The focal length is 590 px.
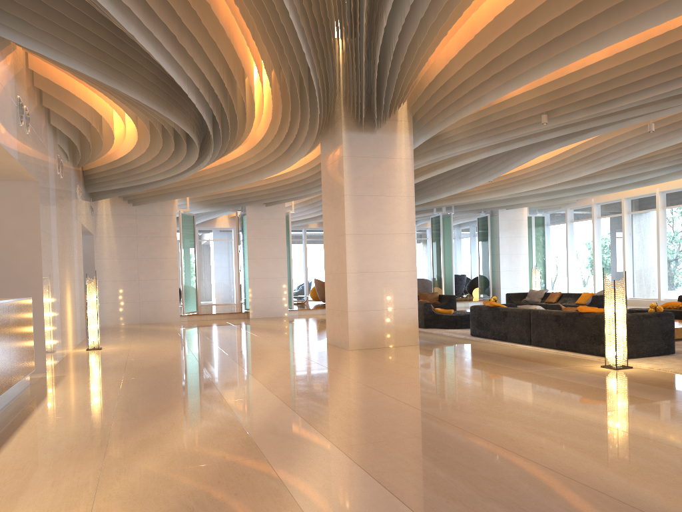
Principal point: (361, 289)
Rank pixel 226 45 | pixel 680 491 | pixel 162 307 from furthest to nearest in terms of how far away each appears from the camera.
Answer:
pixel 162 307 > pixel 226 45 > pixel 680 491

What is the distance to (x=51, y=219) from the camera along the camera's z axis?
9.03m

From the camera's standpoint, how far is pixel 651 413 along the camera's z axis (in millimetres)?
4770

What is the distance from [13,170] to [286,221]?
12533 mm

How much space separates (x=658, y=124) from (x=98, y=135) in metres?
10.9

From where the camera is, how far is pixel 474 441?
13.5 feet

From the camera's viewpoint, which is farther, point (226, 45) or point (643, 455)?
point (226, 45)

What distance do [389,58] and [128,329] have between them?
1145 centimetres

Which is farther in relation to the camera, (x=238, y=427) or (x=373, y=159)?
(x=373, y=159)

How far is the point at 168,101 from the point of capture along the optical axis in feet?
26.8

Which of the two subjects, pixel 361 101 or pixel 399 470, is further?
pixel 361 101

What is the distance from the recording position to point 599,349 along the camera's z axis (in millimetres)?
7867

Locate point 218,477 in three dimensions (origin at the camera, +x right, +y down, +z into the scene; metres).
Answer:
(-0.85, 1.11, 3.52)

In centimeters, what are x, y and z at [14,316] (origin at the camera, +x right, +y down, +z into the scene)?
(-365, 28, 622)

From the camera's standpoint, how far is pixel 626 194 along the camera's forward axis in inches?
751

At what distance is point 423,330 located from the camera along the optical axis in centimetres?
1254

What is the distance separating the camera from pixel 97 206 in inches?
680

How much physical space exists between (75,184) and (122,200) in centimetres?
509

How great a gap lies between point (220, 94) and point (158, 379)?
12.9 ft

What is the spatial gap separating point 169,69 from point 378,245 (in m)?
4.31

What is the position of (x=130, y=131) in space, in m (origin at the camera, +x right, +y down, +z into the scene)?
(-4.69, -3.22, 12.02)

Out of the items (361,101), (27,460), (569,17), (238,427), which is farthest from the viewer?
(361,101)

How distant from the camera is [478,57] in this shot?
24.5ft
